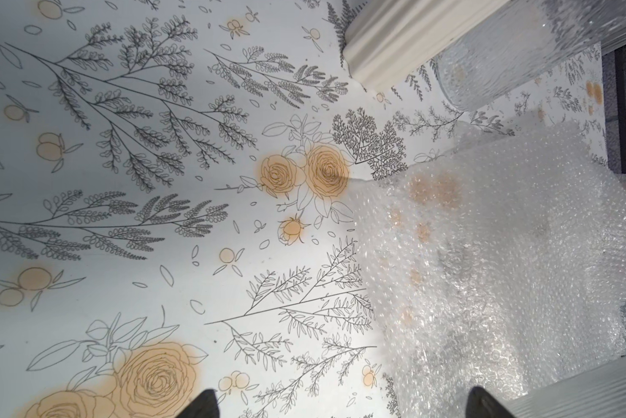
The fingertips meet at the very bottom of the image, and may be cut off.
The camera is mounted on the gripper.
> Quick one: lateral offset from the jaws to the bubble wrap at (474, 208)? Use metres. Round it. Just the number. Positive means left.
-0.15
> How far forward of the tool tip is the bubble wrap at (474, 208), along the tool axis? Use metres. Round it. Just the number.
0.24
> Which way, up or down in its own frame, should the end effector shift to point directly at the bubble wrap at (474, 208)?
down
